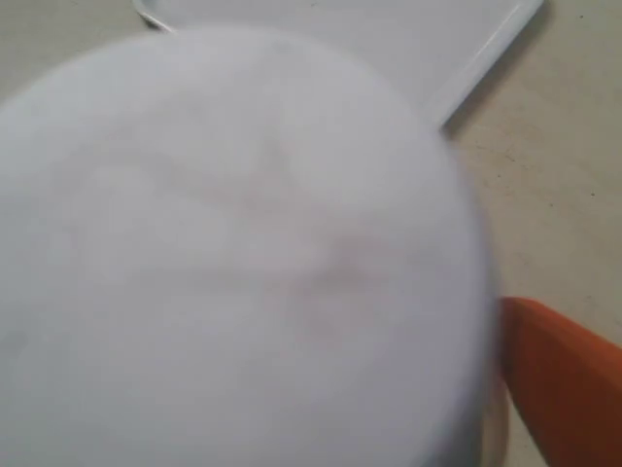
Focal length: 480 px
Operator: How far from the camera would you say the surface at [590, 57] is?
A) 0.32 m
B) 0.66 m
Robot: A
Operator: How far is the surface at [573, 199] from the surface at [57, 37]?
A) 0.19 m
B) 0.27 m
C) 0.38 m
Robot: C
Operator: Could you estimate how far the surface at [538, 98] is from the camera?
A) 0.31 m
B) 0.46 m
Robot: A
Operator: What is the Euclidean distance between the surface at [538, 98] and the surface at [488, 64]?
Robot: 0.04 m.
